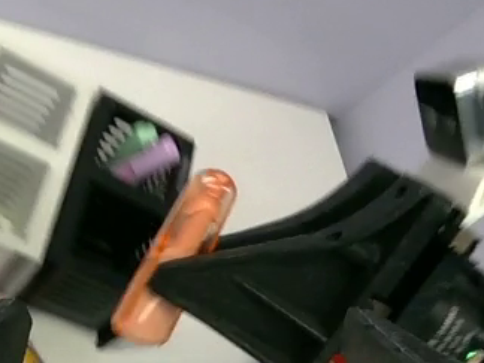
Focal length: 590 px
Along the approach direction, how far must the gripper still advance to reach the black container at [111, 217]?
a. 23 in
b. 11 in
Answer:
b. 11 in
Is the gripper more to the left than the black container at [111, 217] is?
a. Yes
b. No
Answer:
b. No
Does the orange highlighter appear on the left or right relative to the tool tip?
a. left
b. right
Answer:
a. left
